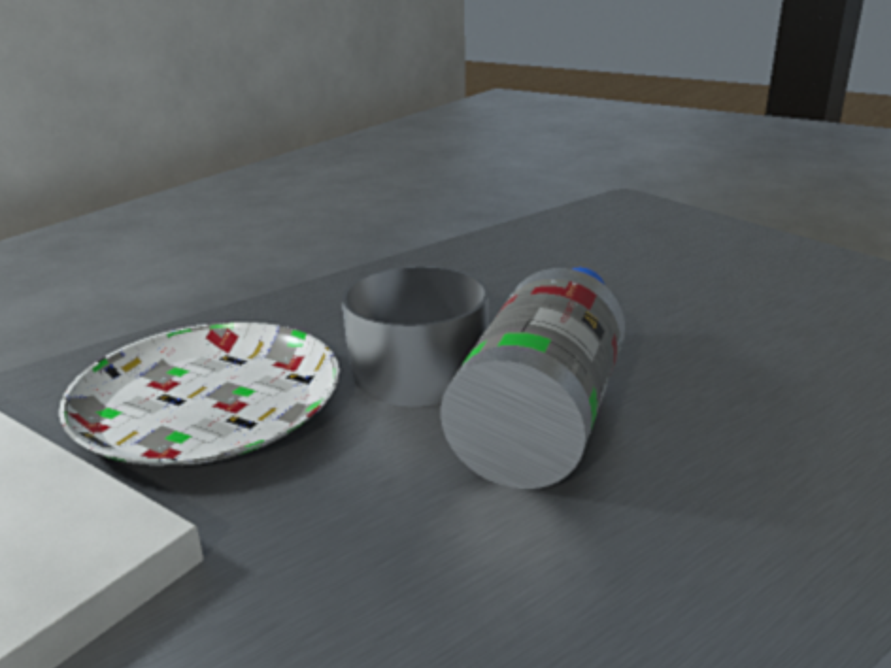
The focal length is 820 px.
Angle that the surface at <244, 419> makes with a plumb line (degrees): 90
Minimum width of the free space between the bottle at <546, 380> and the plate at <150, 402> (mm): 72
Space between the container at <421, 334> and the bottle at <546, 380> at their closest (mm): 6
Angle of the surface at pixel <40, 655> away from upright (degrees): 0
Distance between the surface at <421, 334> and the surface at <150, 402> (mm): 157
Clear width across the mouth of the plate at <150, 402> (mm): 142
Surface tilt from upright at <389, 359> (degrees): 2
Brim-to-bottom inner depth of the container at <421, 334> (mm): 45
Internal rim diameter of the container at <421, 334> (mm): 77
